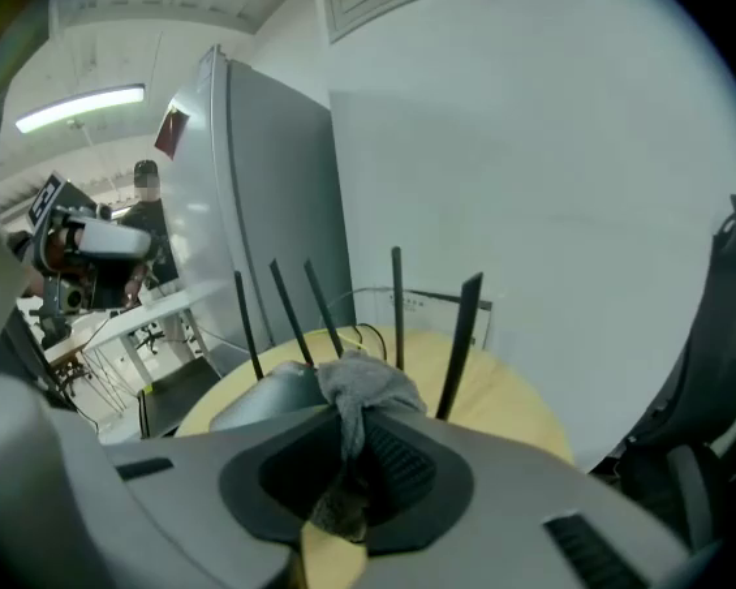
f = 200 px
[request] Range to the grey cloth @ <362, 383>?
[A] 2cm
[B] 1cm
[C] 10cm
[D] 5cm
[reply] [C]
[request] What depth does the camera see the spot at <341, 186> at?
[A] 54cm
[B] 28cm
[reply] [A]
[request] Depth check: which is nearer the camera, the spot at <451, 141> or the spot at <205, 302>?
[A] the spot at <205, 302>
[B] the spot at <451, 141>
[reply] [B]
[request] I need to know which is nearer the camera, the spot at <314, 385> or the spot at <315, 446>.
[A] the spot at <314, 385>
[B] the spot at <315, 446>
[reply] [B]
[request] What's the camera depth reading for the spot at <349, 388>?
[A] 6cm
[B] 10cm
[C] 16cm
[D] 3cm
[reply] [B]
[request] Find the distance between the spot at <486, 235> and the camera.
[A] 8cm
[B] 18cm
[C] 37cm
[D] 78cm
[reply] [C]
